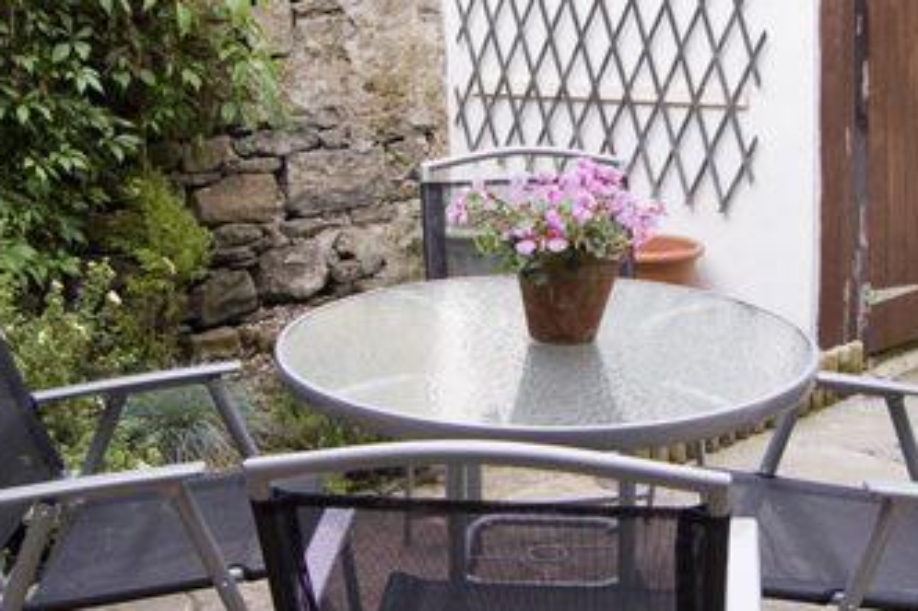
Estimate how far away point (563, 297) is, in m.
2.461
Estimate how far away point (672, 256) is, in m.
4.848
